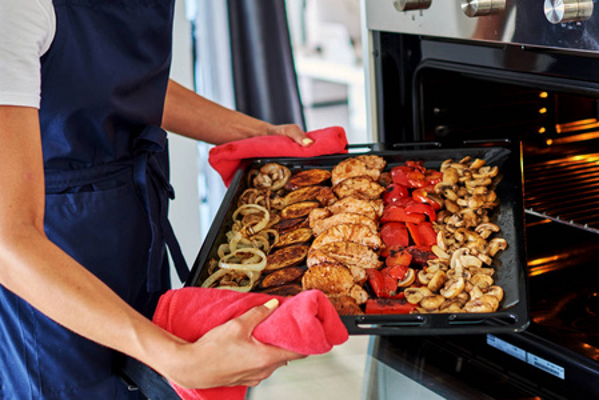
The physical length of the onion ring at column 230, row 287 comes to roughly 0.07 m.
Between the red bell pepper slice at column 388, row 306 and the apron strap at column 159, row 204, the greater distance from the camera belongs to the apron strap.
